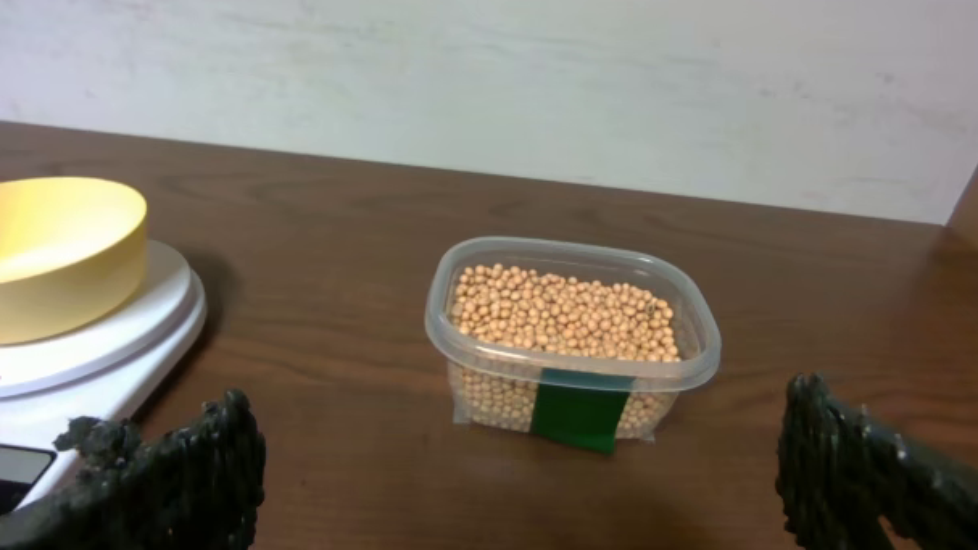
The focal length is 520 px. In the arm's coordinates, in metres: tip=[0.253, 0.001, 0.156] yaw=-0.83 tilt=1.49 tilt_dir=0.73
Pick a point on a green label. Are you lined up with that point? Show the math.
Green label: pixel (576, 415)
Where the gripper would land, going straight down: below the picture
Gap right in the picture ≈ 0.046 m
Gap up in the picture ≈ 0.135 m
Picture right, in the arm's axes = (cos(yaw), sin(yaw)) = (cos(-0.83), sin(-0.83)) = (0.675, -0.738)
Picture up, in the arm's axes = (-sin(yaw), cos(yaw)) = (0.738, 0.675)
Move = gap right · picture right + gap up · picture up = 0.046 · (0.675, -0.738) + 0.135 · (0.738, 0.675) = (0.131, 0.057) m
Target = tip + move = (0.253, 0.001) + (0.131, 0.057) = (0.384, 0.058) m
Length of the move = √(0.131² + 0.057²) = 0.143 m
Lined up (within 0.02 m)? 0.143 ≥ 0.02, so no
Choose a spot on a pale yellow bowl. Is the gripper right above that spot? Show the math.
Pale yellow bowl: pixel (71, 218)
Where the gripper would land, going straight down: below the picture
Gap right in the picture ≈ -0.269 m
Gap up in the picture ≈ 0.226 m
Picture right, in the arm's axes = (cos(yaw), sin(yaw)) = (cos(-0.83), sin(-0.83)) = (0.675, -0.738)
Picture up, in the arm's axes = (-sin(yaw), cos(yaw)) = (0.738, 0.675)
Move = gap right · picture right + gap up · picture up = -0.269 · (0.675, -0.738) + 0.226 · (0.738, 0.675) = (-0.015, 0.351) m
Target = tip + move = (0.253, 0.001) + (-0.015, 0.351) = (0.238, 0.352) m
Length of the move = √((-0.015)² + 0.351²) = 0.351 m
Lined up (within 0.02 m)? 0.351 ≥ 0.02, so no
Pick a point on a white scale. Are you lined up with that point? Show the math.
White scale: pixel (89, 371)
Where the gripper would land, going straight down: below the picture
Gap right in the picture ≈ -0.206 m
Gap up in the picture ≈ 0.135 m
Picture right, in the arm's axes = (cos(yaw), sin(yaw)) = (cos(-0.83), sin(-0.83)) = (0.675, -0.738)
Picture up, in the arm's axes = (-sin(yaw), cos(yaw)) = (0.738, 0.675)
Move = gap right · picture right + gap up · picture up = -0.206 · (0.675, -0.738) + 0.135 · (0.738, 0.675) = (-0.039, 0.243) m
Target = tip + move = (0.253, 0.001) + (-0.039, 0.243) = (0.214, 0.244) m
Length of the move = √((-0.039)² + 0.243²) = 0.246 m
Lined up (within 0.02 m)? 0.246 ≥ 0.02, so no
